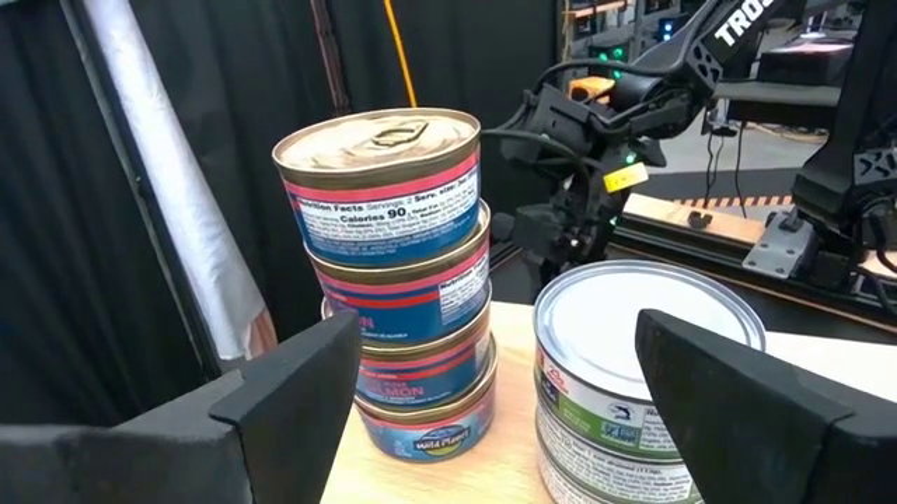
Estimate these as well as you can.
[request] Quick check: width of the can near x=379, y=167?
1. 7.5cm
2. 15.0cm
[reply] 1. 7.5cm
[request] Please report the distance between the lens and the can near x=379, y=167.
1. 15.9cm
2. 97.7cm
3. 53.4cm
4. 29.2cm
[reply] 1. 15.9cm
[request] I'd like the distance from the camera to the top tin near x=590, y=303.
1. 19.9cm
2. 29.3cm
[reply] 1. 19.9cm
